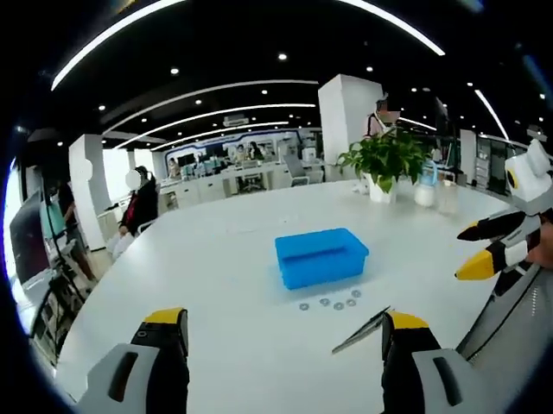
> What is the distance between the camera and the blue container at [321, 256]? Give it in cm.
It's roughly 40.9cm from the lens.
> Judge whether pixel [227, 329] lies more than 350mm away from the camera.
no
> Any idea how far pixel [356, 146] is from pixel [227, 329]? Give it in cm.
About 83.3cm, straight-line.
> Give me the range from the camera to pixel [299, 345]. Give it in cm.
I'd say 21.4cm.
